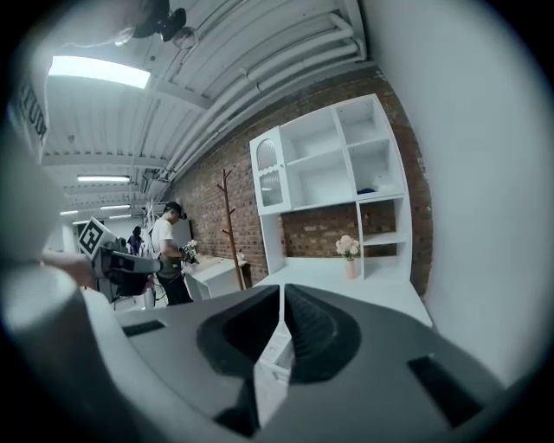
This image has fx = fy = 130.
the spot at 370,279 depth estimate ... 27.0 inches.
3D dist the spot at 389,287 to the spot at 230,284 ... 55.9 inches.
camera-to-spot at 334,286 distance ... 28.3 inches.
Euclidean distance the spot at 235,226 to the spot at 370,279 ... 61.2 inches.
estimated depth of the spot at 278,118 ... 47.9 inches.
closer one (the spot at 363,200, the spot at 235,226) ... The spot at 363,200.
